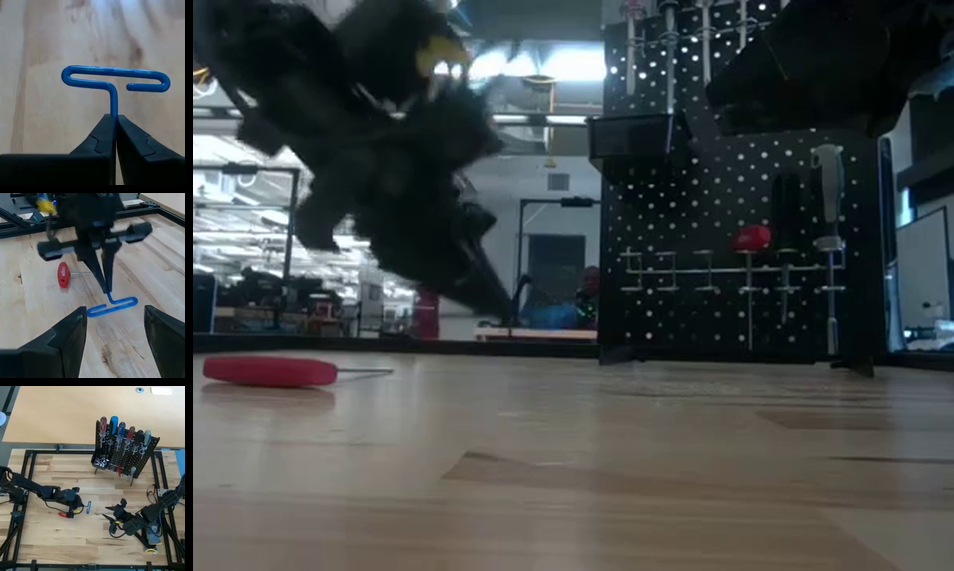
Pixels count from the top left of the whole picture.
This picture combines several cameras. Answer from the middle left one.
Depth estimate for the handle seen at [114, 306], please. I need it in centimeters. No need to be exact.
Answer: approx. 31 centimeters
